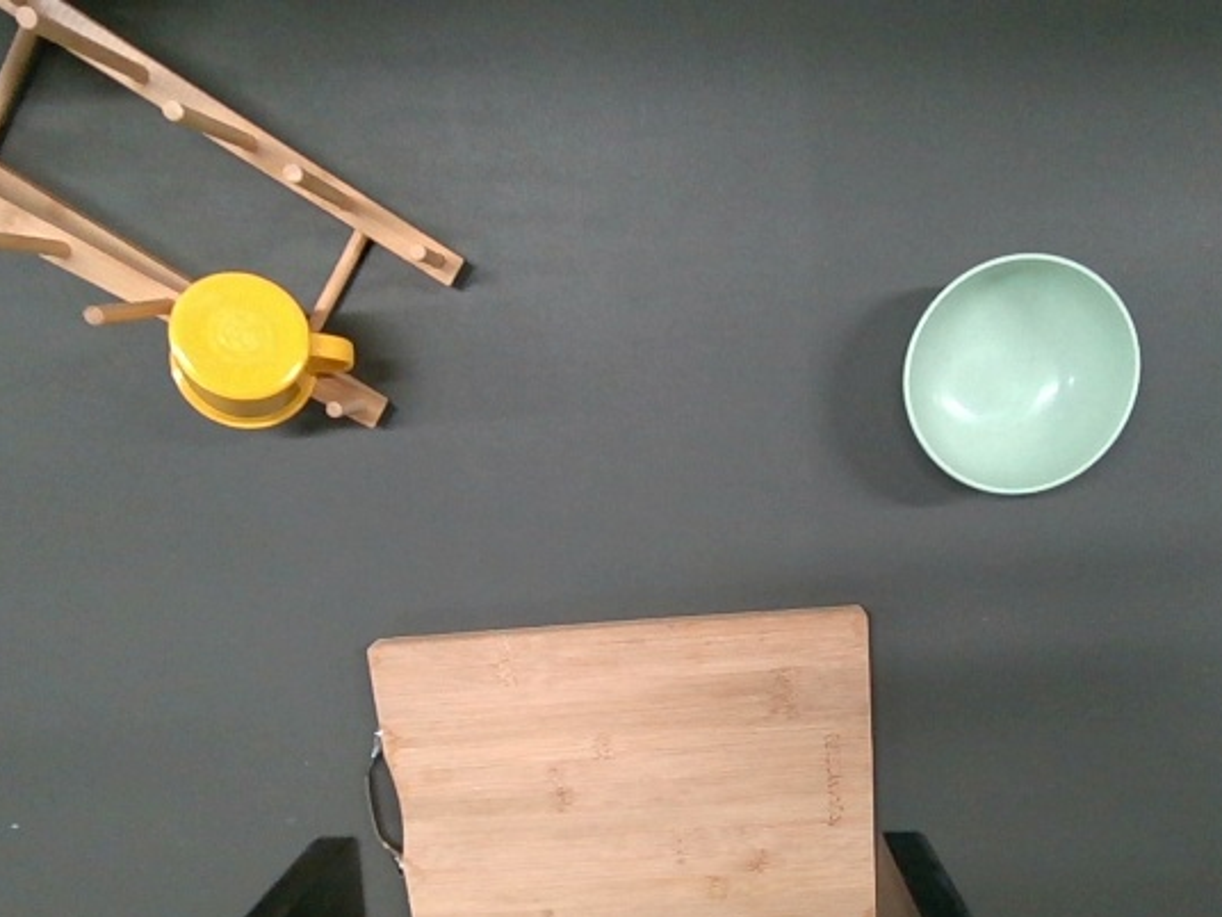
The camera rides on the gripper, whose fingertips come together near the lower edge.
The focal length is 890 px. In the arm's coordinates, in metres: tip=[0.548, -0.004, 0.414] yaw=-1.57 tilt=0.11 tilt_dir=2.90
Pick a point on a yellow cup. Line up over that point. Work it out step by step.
Yellow cup: at (249, 359)
Spot straight below the gripper: (679, 529)
Error right in the image ≈ -0.217 m
Error up in the image ≈ 0.110 m
Image right, in the arm's axes = (cos(yaw), sin(yaw)) = (cos(-1.57), sin(-1.57)) = (0.001, -1.000)
Image up, in the arm's axes = (-sin(yaw), cos(yaw)) = (1.000, 0.001)
Move = error right × image right + error up × image up = -0.217 × (0.001, -1.000) + 0.110 × (1.000, 0.001) = (0.110, 0.217) m
New position = tip + move = (0.548, -0.004) + (0.110, 0.217) = (0.658, 0.213) m
Length of the move = √(0.110² + 0.217²) = 0.243 m
Lined up already (within 0.02 m)? 0.243 ≥ 0.02, so no
